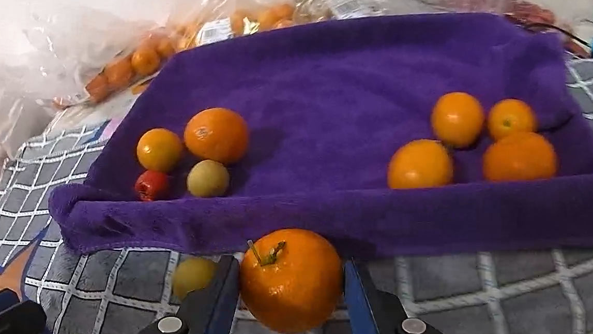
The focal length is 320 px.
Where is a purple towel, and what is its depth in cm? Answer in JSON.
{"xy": [330, 97], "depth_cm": 23.7}
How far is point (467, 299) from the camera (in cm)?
12.2
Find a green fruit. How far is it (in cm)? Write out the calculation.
Location: (209, 176)
Edges: (187, 178), (229, 178)
Size in the image = 229 - 187 = 42 px
Physical size ≈ 2.6 cm
Distance = focal length * physical size / size in the image = 320 * 2.6 / 42 = 19.8 cm
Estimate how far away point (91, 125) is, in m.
0.326
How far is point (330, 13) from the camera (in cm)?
28.9
